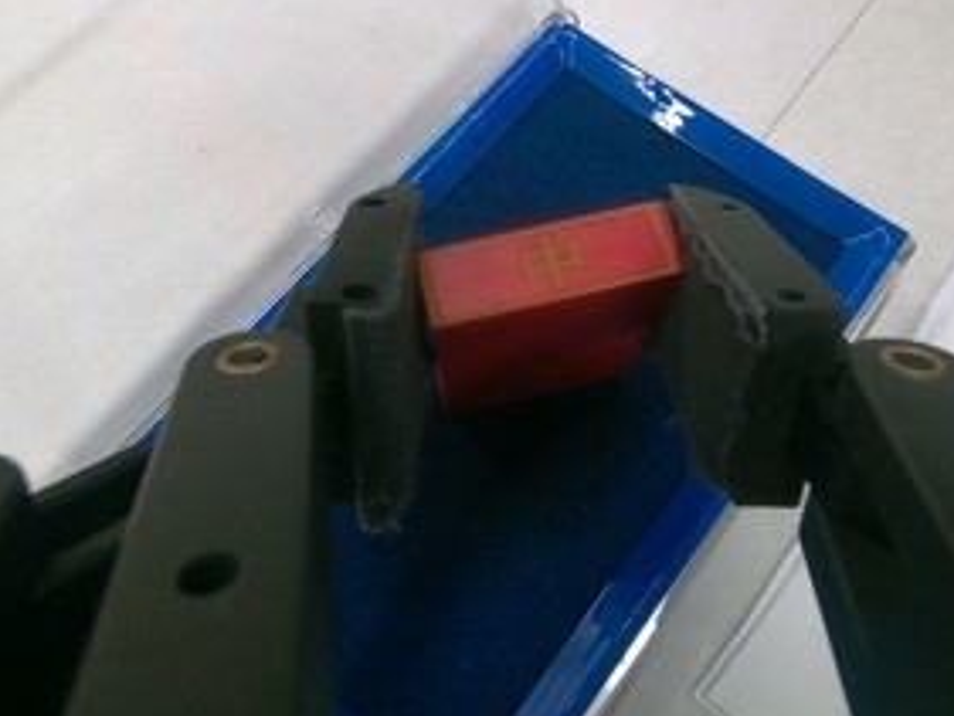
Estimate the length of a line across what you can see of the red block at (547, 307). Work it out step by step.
Actual span ≈ 2.9 cm
Endpoints: (431, 334), (676, 279)
Apparent span = √((676 - 431)² + (334 - 279)²) = 251 px
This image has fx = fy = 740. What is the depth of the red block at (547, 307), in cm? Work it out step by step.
Distance = focal length × actual span / apparent span = 740 × 2.9 / 251 = 8.5 cm
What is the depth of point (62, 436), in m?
0.141
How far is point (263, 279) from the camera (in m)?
0.152
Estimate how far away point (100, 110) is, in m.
0.168
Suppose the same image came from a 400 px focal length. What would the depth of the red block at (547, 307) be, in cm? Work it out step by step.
Distance = focal length × actual span / apparent span = 400 × 2.9 / 251 = 4.6 cm
